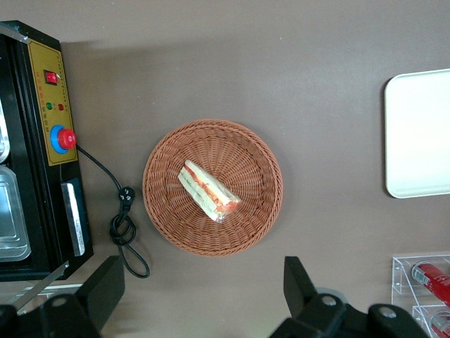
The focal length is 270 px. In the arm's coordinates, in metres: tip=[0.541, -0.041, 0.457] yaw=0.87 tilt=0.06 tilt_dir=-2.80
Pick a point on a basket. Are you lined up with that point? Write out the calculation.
Basket: at (226, 148)
Spot straight below the gripper: (230, 169)
Gap right in the picture ≈ -0.008 m
Gap up in the picture ≈ 0.045 m
Picture right, in the arm's axes = (cos(yaw), sin(yaw)) = (cos(0.87), sin(0.87)) = (0.645, 0.764)
Picture up, in the arm's axes = (-sin(yaw), cos(yaw)) = (-0.764, 0.645)
Move = gap right × picture right + gap up × picture up = -0.008 × (0.645, 0.764) + 0.045 × (-0.764, 0.645) = (-0.040, 0.023) m
Goal = tip + move = (0.541, -0.041) + (-0.040, 0.023) = (0.501, -0.018) m
Distance to move = √((-0.040)² + 0.023²) = 0.046 m
Lined up (within 0.02 m)? 0.046 ≥ 0.02, so no
